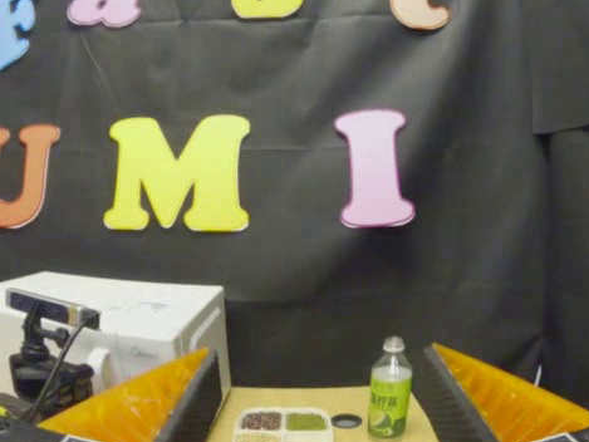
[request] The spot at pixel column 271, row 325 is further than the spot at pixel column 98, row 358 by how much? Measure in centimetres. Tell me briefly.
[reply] Around 43.7 cm, I think.
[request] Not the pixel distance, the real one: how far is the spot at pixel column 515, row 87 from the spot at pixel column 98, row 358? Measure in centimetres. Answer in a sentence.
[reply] I'd say 106.8 cm.
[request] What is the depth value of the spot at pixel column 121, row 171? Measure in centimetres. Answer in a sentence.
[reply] The depth is 91.5 cm.
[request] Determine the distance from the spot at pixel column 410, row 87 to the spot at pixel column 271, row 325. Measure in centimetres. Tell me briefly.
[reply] Straight line: 71.6 cm.
